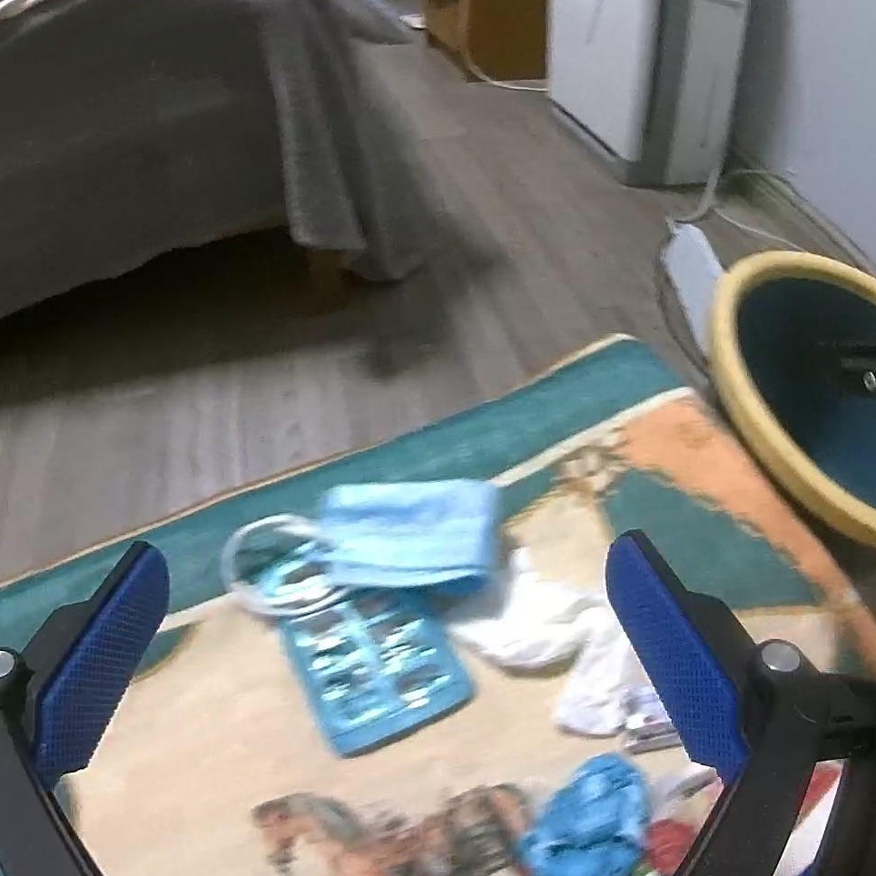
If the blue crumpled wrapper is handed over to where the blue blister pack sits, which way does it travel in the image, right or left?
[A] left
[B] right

A

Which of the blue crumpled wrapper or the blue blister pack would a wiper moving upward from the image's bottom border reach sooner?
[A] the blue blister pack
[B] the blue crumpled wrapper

B

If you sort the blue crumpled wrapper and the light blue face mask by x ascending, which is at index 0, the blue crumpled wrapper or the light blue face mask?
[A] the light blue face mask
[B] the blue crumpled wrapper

A

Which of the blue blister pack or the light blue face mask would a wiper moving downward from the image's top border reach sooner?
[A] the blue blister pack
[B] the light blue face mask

B

